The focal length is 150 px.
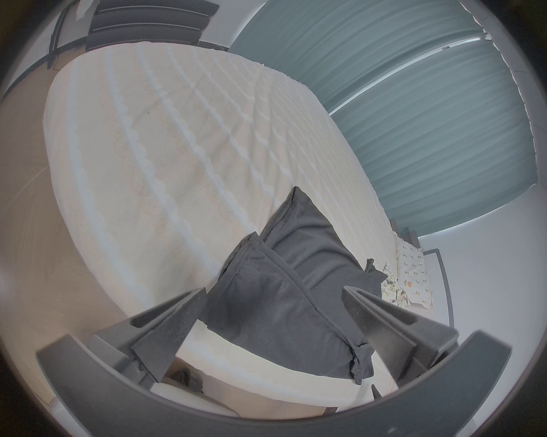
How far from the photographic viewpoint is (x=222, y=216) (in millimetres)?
187

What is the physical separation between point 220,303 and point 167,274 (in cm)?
6.3

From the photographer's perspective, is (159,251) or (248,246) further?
(248,246)

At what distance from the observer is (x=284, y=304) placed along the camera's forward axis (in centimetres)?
19.9

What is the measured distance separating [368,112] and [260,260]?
5.382 feet

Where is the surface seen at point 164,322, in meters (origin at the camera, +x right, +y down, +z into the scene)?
(-0.049, 0.047, 0.049)

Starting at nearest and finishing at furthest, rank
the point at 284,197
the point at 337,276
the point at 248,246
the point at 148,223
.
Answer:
1. the point at 148,223
2. the point at 248,246
3. the point at 284,197
4. the point at 337,276

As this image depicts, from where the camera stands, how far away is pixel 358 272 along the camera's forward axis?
40.2 centimetres

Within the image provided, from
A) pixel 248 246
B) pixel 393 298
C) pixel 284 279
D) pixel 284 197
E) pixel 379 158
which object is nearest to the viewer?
pixel 248 246

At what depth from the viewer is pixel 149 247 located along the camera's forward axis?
0.12 meters

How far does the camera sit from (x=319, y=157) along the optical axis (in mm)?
479

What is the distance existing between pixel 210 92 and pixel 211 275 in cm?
35.0

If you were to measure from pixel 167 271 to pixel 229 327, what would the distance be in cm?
9.2

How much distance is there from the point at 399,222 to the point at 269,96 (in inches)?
78.57

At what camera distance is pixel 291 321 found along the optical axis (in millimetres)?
195

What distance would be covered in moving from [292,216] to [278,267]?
0.302 feet

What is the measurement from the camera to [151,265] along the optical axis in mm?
117

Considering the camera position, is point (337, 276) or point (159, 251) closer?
point (159, 251)

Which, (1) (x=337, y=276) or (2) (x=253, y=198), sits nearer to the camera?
(2) (x=253, y=198)

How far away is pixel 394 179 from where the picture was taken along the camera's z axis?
127.0 centimetres

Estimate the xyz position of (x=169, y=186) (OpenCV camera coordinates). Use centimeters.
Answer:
(-12.2, -3.8, 15.0)

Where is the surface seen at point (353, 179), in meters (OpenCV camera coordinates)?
(0.435, -0.214, 0.723)

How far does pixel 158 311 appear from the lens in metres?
0.06
